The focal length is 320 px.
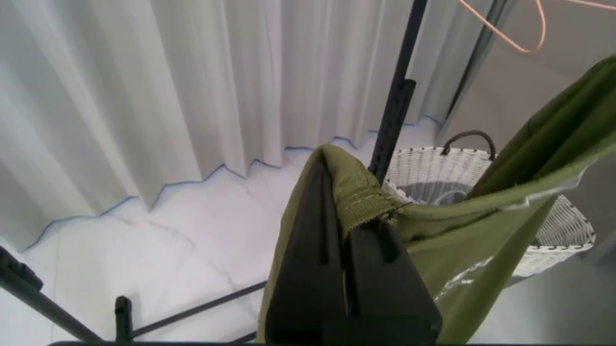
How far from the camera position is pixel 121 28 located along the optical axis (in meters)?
0.87

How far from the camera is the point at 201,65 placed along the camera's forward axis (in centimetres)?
104.3

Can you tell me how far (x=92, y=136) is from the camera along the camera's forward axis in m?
1.04

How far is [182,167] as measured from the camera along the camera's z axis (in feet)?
4.17

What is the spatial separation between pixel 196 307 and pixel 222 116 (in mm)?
679

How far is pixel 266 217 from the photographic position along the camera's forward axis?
1.26 metres

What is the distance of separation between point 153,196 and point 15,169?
0.42 metres

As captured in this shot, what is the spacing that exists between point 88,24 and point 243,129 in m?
0.57

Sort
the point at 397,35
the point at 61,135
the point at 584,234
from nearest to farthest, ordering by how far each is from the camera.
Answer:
1. the point at 584,234
2. the point at 61,135
3. the point at 397,35

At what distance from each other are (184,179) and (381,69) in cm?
97.4

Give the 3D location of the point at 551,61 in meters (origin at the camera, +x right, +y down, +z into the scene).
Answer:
(0.914, -0.431, 1.159)

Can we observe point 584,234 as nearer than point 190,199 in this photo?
Yes

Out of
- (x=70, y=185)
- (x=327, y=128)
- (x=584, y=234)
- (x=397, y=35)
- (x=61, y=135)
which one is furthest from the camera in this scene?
(x=327, y=128)

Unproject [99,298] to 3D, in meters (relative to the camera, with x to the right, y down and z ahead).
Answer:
(-0.672, 0.398, 0.990)

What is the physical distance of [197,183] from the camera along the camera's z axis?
53.53 inches

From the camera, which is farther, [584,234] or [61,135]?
[61,135]

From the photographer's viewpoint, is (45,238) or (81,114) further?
(45,238)

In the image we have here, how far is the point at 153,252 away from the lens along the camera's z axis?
111.7 centimetres

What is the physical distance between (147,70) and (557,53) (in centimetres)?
144.3

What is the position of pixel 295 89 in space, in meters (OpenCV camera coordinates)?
(-0.052, -0.347, 1.261)

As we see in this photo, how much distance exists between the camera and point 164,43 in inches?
36.48

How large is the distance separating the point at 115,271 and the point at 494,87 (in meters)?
1.67

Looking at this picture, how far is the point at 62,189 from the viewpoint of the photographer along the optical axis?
1099 mm
